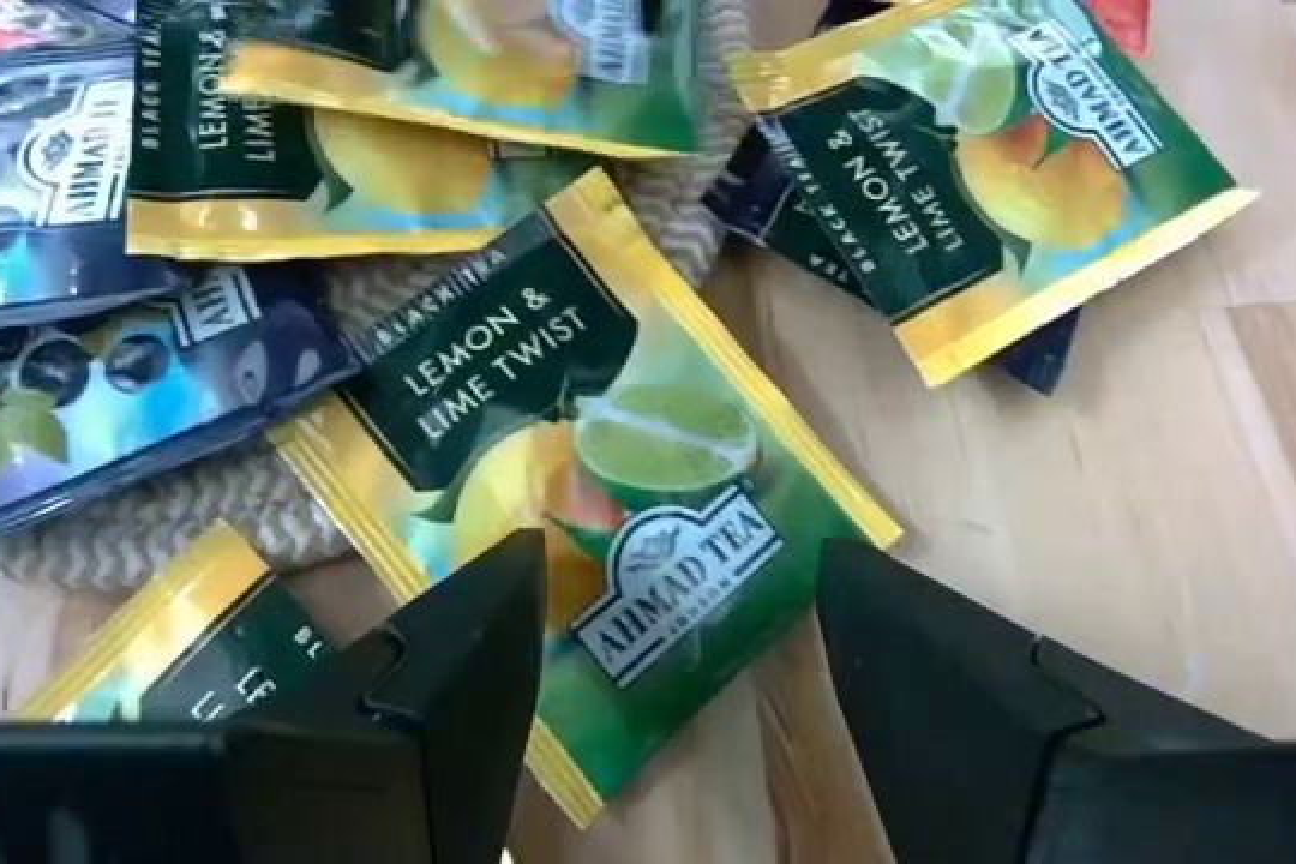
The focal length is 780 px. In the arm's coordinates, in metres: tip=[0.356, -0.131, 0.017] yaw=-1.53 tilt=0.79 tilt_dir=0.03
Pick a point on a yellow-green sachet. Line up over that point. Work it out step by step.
Yellow-green sachet: pixel (572, 469)
Spot straight below the gripper: (695, 587)
Offset right in the image: about -0.019 m
Offset up in the image: about 0.018 m
Image right, in the arm's axes = (cos(yaw), sin(yaw)) = (cos(-1.53), sin(-1.53)) = (0.041, -0.999)
Image up, in the arm's axes = (-sin(yaw), cos(yaw)) = (0.999, 0.041)
Move = offset right * image right + offset up * image up = -0.019 * (0.041, -0.999) + 0.018 * (0.999, 0.041) = (0.017, 0.020) m
Goal = tip + move = (0.356, -0.131) + (0.017, 0.020) = (0.373, -0.111) m
Distance to move = sqrt(0.017^2 + 0.020^2) = 0.026 m
Lined up to begin with (within 0.02 m)? 0.026 >= 0.02, so no
